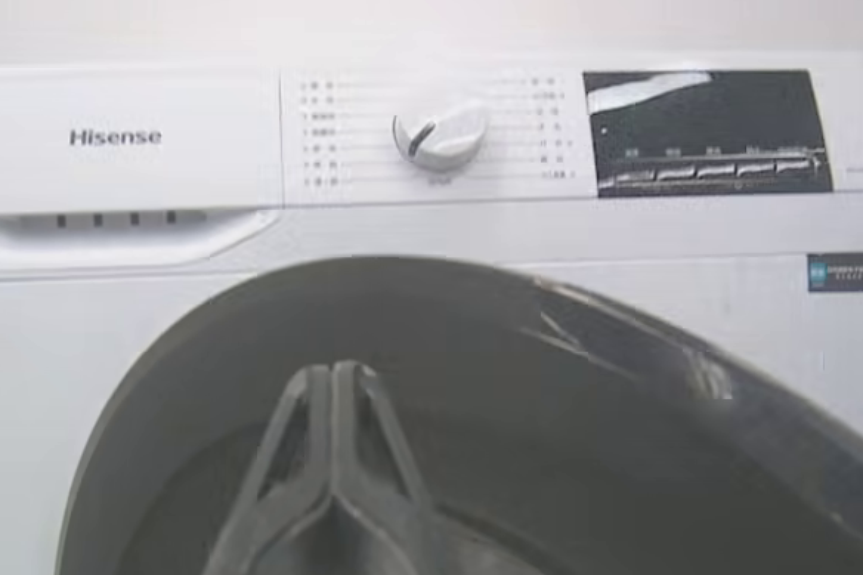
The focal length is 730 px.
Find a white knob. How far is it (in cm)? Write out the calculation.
Position in the image: (441, 129)
Opposite edges: (393, 133), (485, 133)
Apparent size = 485 - 393 = 92 px
Actual size: about 5.4 cm
Depth = focal length * actual size / apparent size = 730 * 5.4 / 92 = 42.8 cm
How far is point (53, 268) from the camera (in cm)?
42.2
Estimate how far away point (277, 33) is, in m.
1.004
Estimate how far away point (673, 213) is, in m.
0.449
